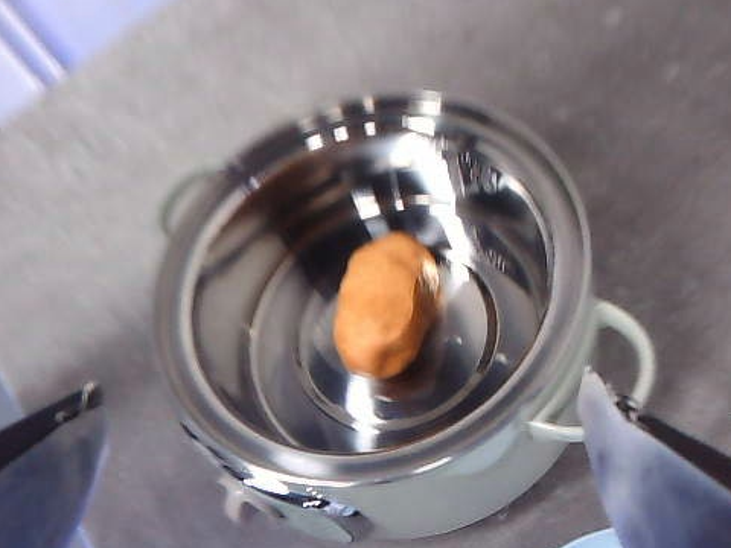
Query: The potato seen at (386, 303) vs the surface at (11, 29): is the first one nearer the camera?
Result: yep
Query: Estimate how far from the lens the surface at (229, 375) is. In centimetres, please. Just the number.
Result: 39.9
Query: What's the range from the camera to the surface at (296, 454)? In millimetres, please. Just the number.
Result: 331
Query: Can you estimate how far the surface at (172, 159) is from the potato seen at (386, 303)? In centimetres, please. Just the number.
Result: 33.5
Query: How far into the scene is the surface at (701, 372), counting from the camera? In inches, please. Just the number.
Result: 16.8
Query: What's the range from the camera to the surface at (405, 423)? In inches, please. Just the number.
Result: 16.6
